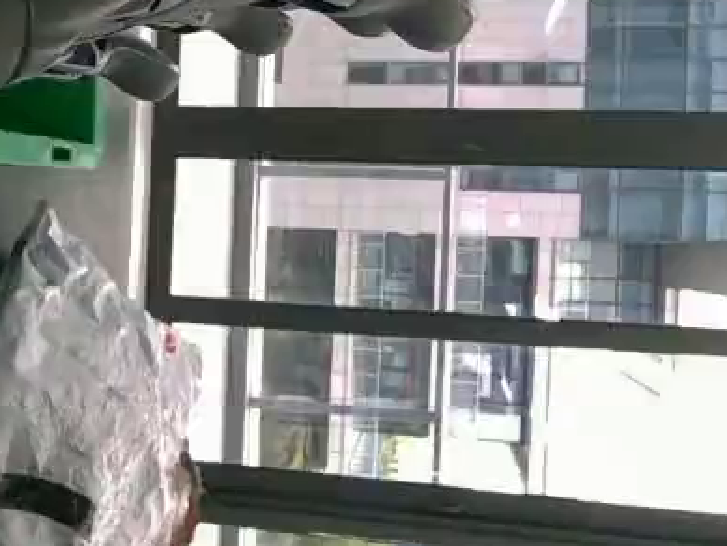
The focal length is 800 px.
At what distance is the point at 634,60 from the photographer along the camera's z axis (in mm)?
1284

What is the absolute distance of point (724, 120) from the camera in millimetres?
1241

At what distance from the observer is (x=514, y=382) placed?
1.337 metres

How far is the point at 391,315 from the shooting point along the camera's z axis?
135.2cm

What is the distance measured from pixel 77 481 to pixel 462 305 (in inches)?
38.41

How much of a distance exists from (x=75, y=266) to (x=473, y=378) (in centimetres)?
97.2

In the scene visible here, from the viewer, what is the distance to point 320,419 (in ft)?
4.534

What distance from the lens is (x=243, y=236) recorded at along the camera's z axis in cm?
138.4

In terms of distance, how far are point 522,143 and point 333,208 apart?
1.065ft

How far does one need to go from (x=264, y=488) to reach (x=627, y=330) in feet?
2.132

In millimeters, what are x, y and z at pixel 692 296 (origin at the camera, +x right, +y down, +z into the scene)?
(498, 34, 1286)

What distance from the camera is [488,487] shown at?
134.7 centimetres

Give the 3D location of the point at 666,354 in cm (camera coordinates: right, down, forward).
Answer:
(46.0, 12.3, 129.5)

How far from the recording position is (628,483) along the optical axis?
131.4 centimetres

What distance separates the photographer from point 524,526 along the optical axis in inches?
52.35

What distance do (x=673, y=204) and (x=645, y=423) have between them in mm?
342

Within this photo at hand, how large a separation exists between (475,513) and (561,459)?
163 mm

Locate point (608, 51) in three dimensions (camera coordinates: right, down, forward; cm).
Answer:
(38.2, -35.1, 129.1)
